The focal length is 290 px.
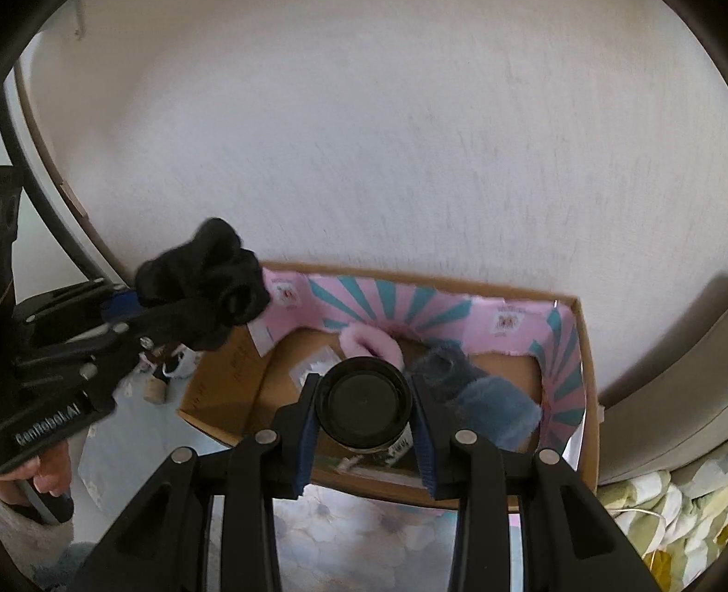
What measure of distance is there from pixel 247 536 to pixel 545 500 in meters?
0.066

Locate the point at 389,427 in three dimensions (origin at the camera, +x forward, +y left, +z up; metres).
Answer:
(0.091, -0.009, -0.045)

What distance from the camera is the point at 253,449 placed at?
0.209 feet

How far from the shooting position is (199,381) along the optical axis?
22.0 centimetres

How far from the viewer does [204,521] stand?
0.148 ft

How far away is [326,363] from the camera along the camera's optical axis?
31.1 cm

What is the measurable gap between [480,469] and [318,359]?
27.4cm

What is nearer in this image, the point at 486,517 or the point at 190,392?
the point at 486,517

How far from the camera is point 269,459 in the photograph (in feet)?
0.210

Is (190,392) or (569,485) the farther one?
(190,392)

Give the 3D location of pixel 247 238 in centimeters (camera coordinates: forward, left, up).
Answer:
(32.1, 14.1, 7.0)

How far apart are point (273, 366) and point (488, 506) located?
0.301 m

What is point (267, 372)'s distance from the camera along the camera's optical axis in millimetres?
308

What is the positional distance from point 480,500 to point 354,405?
0.191 ft

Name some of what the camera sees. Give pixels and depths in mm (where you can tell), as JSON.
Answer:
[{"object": "box", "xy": [590, 388]}, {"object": "floral cloth", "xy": [363, 541]}, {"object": "blue-grey cloth", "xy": [483, 397]}, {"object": "round black jar", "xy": [365, 406], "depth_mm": 96}]

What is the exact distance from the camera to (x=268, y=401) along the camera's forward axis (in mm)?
285

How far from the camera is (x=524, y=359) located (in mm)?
256

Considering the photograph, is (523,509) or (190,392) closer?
(523,509)
